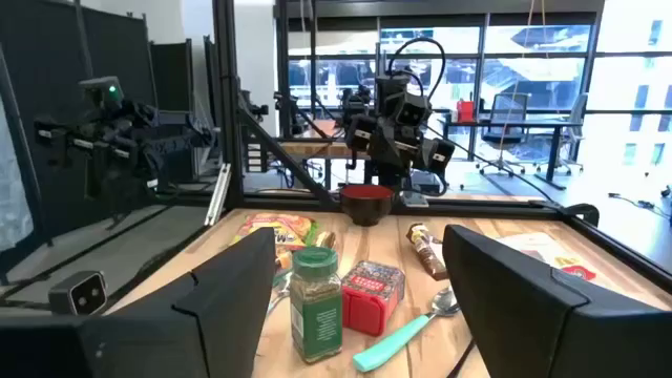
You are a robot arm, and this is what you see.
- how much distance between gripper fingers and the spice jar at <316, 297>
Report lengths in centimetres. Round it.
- Measured at the fingertips, my distance to the spice jar at <316, 297> is 23 cm.
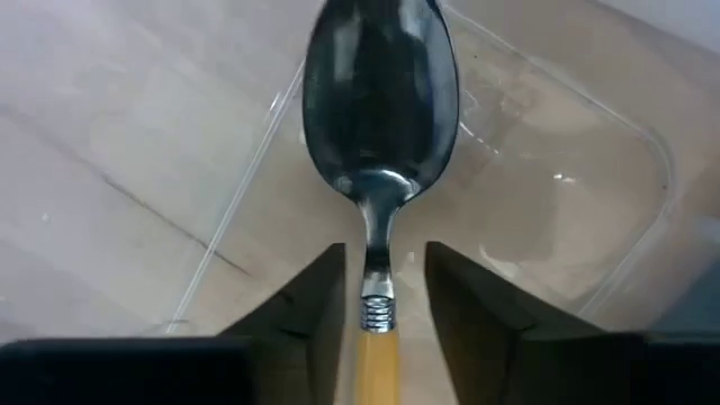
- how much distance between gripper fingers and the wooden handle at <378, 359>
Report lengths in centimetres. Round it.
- Measured at the fingertips, my distance to the wooden handle at <378, 359> is 3 cm.
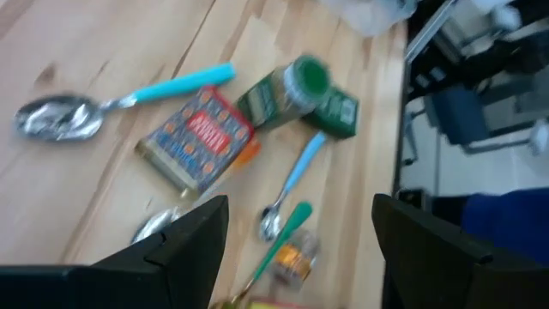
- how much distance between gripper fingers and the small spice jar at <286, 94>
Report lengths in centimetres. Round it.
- Measured at the fingertips, my distance to the small spice jar at <286, 94> is 15 cm.
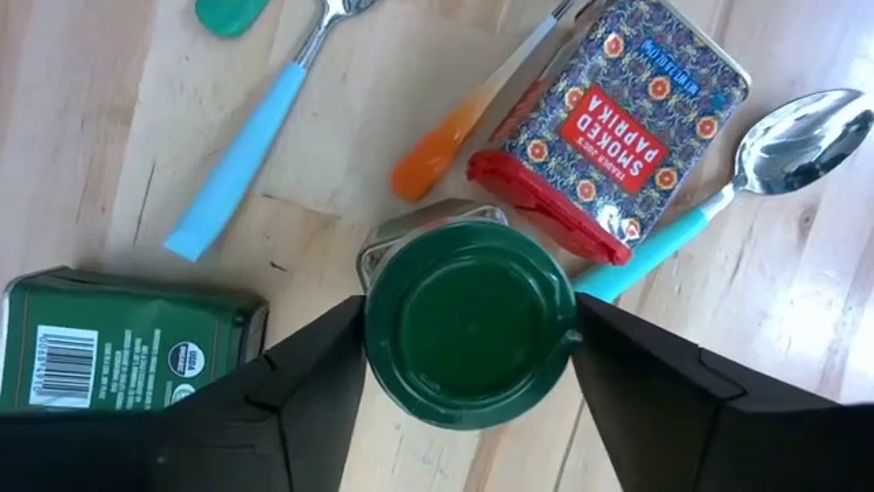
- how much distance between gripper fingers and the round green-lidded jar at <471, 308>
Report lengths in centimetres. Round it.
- Measured at the fingertips, my distance to the round green-lidded jar at <471, 308> is 2 cm.
